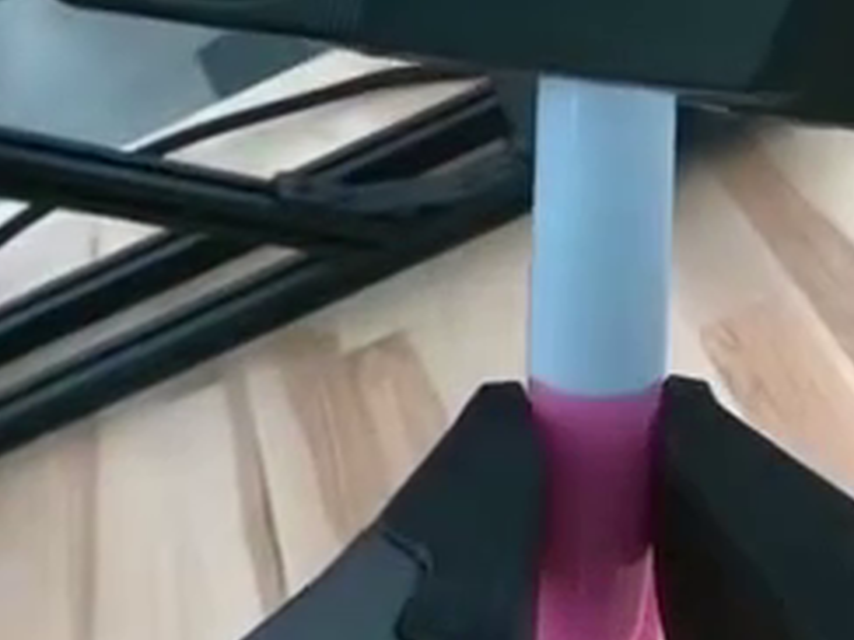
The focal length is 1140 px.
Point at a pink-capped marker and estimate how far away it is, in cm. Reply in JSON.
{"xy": [603, 197], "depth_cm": 9.4}
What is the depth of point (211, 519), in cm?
44.9
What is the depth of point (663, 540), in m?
0.09
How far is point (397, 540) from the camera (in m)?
0.07
